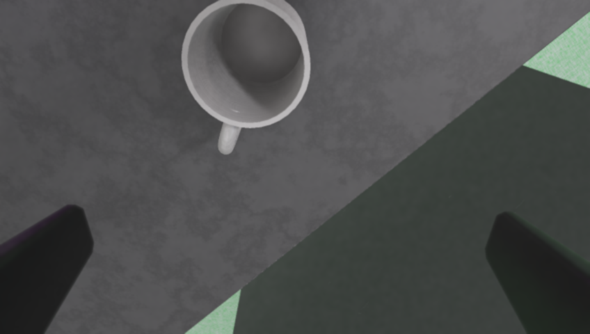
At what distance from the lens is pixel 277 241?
1.186 feet

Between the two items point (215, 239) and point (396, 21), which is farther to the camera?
point (215, 239)

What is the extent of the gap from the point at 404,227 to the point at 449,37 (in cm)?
61.1

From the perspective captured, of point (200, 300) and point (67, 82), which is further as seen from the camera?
point (200, 300)

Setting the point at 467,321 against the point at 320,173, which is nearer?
the point at 320,173

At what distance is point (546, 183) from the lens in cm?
61.8

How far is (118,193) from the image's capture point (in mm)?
336

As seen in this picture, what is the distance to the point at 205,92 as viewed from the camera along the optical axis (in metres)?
0.204

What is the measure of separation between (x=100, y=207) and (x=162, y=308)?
143mm

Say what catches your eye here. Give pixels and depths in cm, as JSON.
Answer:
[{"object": "mug", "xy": [246, 63], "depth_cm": 27.7}]

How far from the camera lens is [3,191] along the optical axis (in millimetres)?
336

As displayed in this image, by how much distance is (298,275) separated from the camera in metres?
1.020

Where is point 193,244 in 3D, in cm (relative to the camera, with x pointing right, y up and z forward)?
(-10.5, -8.0, 36.4)

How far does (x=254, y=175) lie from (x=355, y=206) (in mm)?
749

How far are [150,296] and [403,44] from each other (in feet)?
1.201

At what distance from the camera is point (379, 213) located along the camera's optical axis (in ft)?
3.032

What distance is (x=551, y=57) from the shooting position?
3.796 feet

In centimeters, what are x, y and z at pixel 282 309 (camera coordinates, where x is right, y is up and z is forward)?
(-3.5, -39.0, 96.9)
